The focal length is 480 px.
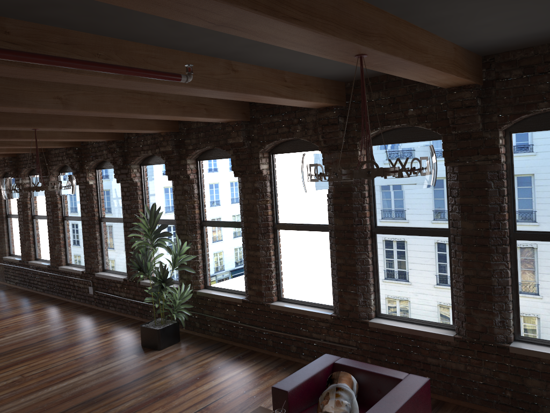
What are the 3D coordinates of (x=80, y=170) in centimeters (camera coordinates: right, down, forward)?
(-371, -27, 909)

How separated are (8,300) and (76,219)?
2.45 meters

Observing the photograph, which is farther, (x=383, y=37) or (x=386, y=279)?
(x=386, y=279)

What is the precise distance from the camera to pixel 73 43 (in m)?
2.90

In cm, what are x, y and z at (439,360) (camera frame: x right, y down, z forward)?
(169, 180, 488)

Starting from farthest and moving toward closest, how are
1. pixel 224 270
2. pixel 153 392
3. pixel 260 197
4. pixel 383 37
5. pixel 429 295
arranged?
pixel 224 270 → pixel 260 197 → pixel 153 392 → pixel 429 295 → pixel 383 37

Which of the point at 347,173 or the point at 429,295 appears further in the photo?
the point at 429,295

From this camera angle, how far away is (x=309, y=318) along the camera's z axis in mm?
5917

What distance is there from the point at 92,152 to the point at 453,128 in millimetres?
6700

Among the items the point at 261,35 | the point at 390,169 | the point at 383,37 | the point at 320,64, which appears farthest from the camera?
the point at 320,64

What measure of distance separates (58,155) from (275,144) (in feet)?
18.4

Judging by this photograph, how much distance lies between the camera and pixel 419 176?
8.44 feet

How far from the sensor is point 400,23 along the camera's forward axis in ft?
10.1

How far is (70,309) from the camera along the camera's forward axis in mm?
9229

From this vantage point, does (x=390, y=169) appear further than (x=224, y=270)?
No

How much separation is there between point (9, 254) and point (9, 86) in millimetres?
9598

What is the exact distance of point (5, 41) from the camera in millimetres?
2605

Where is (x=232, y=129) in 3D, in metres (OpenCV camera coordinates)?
(-0.55, -0.72, 6.25)

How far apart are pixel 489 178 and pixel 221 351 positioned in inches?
165

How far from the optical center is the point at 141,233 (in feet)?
27.0

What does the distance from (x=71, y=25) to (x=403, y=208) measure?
3.77m

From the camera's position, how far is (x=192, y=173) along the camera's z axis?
285 inches

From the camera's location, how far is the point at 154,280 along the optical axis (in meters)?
6.72
